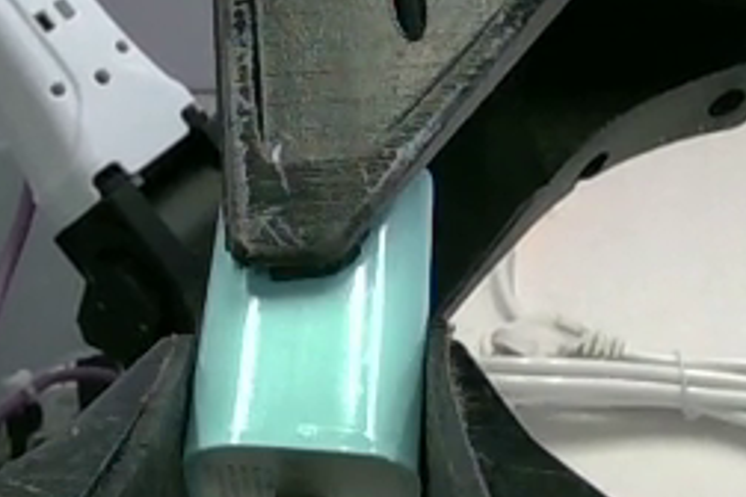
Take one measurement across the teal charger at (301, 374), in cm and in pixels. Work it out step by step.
Physical size ≈ 2.5 cm
Edges: (197, 369), (422, 380)
Size in pixels = √((422 - 197)² + (380 - 369)²) = 225 px
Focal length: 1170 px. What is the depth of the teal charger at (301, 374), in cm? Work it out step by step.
Depth = focal length × physical size / size in pixels = 1170 × 2.5 / 225 = 13.0 cm
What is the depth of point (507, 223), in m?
0.192
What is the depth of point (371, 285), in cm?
13.3
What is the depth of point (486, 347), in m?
0.564
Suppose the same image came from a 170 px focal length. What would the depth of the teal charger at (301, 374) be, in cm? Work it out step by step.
Depth = focal length × physical size / size in pixels = 170 × 2.5 / 225 = 1.9 cm
